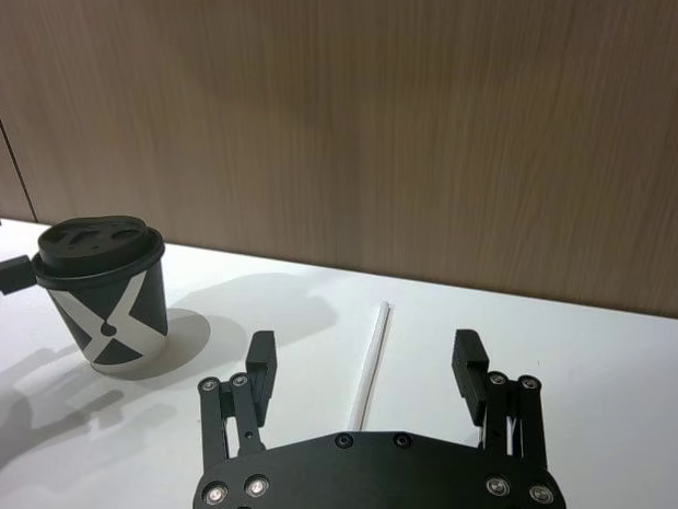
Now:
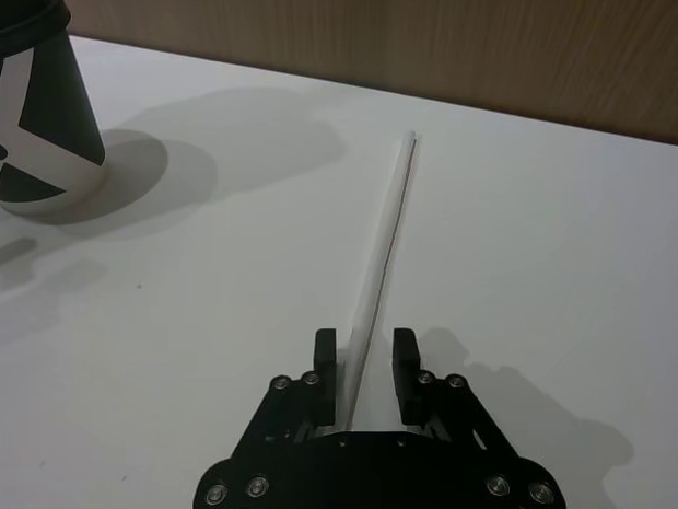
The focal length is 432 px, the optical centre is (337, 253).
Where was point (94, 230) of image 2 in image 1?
[162, 383]
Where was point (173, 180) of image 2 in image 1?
[215, 344]
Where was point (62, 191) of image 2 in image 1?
[141, 355]
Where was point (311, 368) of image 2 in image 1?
hidden
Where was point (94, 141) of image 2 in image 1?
[164, 320]
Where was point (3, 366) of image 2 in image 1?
[109, 481]
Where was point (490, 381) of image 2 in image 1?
hidden
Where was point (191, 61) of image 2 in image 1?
[219, 255]
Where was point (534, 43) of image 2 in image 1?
[457, 240]
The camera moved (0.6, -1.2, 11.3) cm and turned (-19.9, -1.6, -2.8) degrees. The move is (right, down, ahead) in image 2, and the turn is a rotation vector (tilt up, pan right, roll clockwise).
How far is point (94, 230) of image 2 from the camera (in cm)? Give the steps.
Match in image 1: (162, 383)
Lens distortion: small
Corrected for the turn = (162, 383) rotated by (19.9, 1.6, 2.8) degrees = (180, 221)
Parallax in x = 180 - 94 = 86 px
Pixels from centre = 180 - 337 = -157 px
Depth = (focal length * move right - pixels from centre * move ahead) / parallax = (432 * 0.6 - (-157) * 11.3) / 86 = (259.2 - (-1774.1)) / 86 = 2033.3 / 86 = 23.6 cm
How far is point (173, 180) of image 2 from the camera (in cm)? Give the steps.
Match in image 1: (215, 344)
Lens distortion: small
Corrected for the turn = (215, 344) rotated by (19.9, 1.6, 2.8) degrees = (229, 186)
Parallax in x = 229 - 173 = 56 px
Pixels from centre = 229 - 337 = -108 px
Depth = (focal length * move right - pixels from centre * move ahead) / parallax = (432 * 0.6 - (-108) * 11.3) / 56 = (259.2 - (-1220.4)) / 56 = 1479.6 / 56 = 26.4 cm
